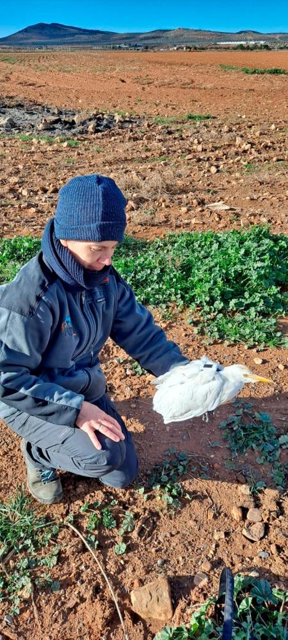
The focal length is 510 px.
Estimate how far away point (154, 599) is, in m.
1.92
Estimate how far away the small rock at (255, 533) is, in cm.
221.9
